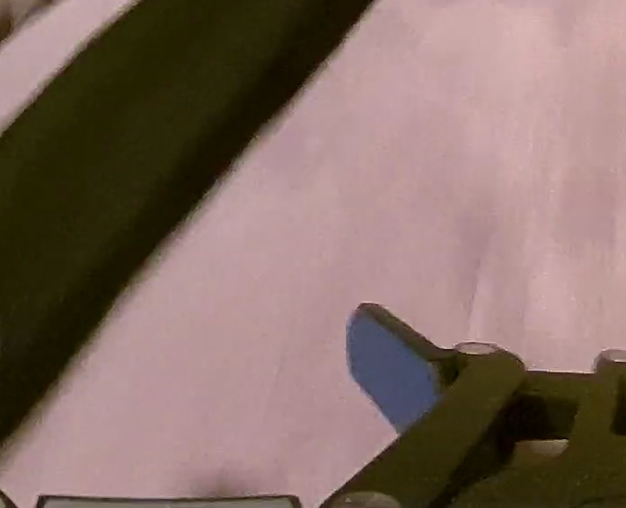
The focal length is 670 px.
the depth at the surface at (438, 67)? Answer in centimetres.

about 23.5 centimetres

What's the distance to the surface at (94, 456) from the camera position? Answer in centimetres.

about 21.8 centimetres

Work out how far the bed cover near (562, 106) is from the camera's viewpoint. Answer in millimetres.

about 198 millimetres

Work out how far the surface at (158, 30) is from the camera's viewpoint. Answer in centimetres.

about 32.8 centimetres

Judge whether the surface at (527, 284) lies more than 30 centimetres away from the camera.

no

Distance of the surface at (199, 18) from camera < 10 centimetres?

no

